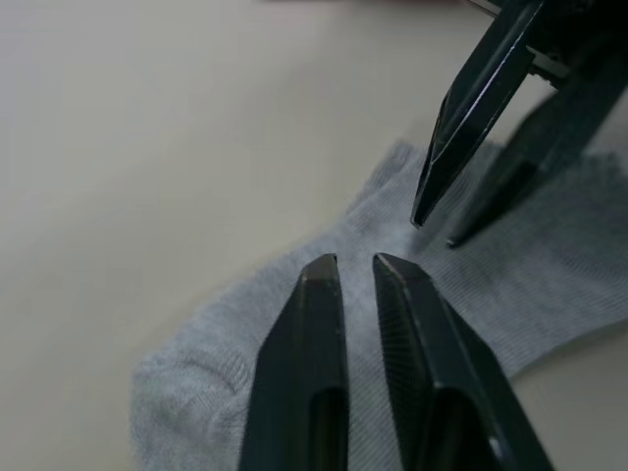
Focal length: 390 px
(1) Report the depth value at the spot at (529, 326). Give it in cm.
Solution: About 11.7 cm
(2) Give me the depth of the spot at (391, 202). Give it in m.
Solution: About 0.149 m
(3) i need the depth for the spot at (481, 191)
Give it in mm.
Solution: About 122 mm
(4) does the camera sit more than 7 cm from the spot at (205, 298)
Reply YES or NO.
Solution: YES
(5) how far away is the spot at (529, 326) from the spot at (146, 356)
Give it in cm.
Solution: About 11.4 cm
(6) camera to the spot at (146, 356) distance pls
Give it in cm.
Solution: About 11.0 cm
